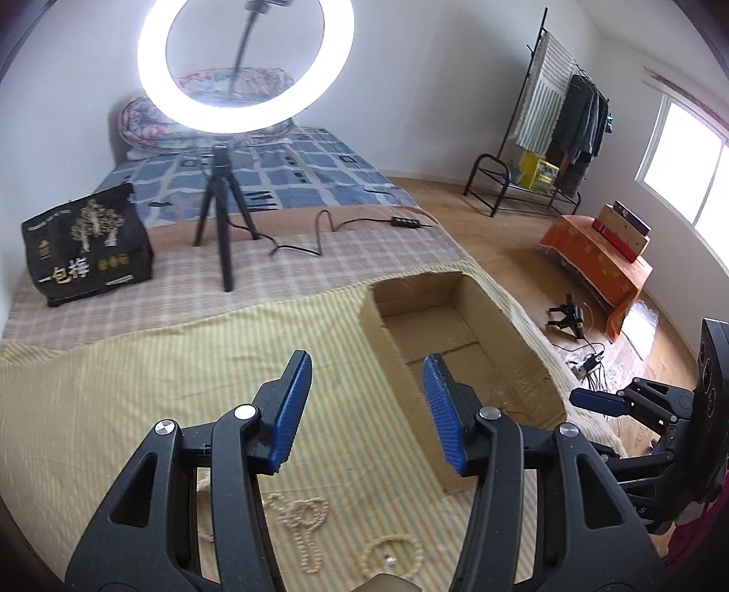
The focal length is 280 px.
### Can you see whether the point at (x=495, y=158) or the striped yellow cloth near (x=137, y=387) is farther from the camera?
The point at (x=495, y=158).

### What depth does the camera see the point at (x=346, y=247) at? Give it in cm.
About 49.7 centimetres.

### Need to know the nearer one: the point at (x=507, y=471) or the point at (x=311, y=391).
The point at (x=507, y=471).

### Which is farther away in this picture, the point at (x=142, y=273) or the point at (x=430, y=90)?
The point at (x=430, y=90).

### How much distance separates the camera from the point at (x=329, y=82)? Give it in cm.
About 27.6 centimetres.

### Tell me the distance between the striped yellow cloth near (x=137, y=387) and the point at (x=430, y=90). Give it in cm.
About 198.7 centimetres.

